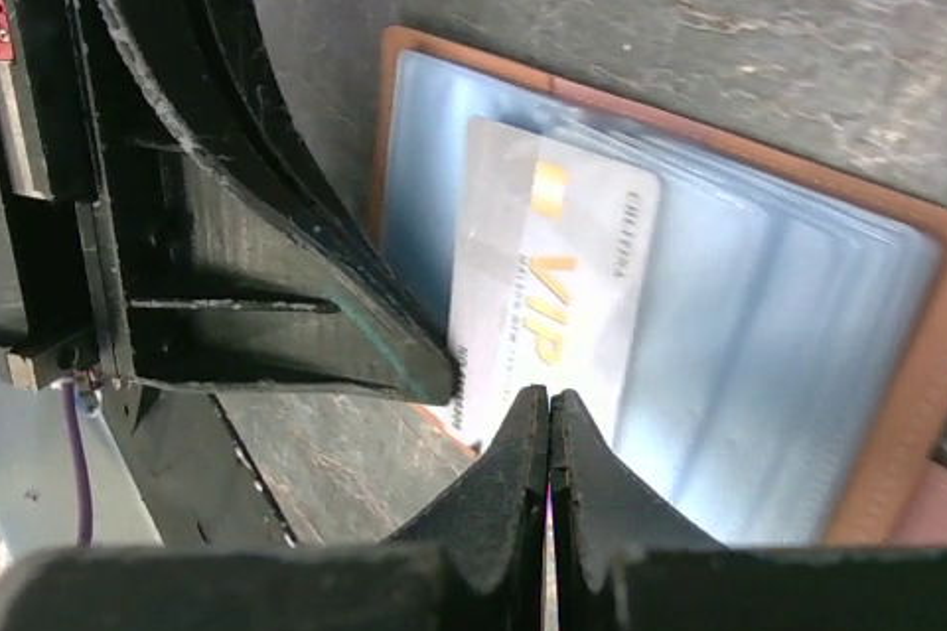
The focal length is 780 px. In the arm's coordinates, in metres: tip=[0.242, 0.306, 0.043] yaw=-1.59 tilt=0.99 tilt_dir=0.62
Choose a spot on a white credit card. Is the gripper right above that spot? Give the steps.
White credit card: at (555, 221)
Where the gripper would land: (617, 384)
Offset right in the picture ≈ -0.013 m
Offset up in the picture ≈ 0.034 m
Picture right, in the arm's axes = (cos(yaw), sin(yaw)) = (cos(-1.59), sin(-1.59)) = (-0.019, -1.000)
Picture up, in the arm's axes = (-sin(yaw), cos(yaw)) = (1.000, -0.019)
Move = offset right × picture right + offset up × picture up = -0.013 × (-0.019, -1.000) + 0.034 × (1.000, -0.019) = (0.034, 0.012) m
Target = tip + move = (0.242, 0.306) + (0.034, 0.012) = (0.276, 0.318) m
Distance to move = √(0.034² + 0.012²) = 0.036 m
Lined up (within 0.02 m)? 0.036 ≥ 0.02, so no
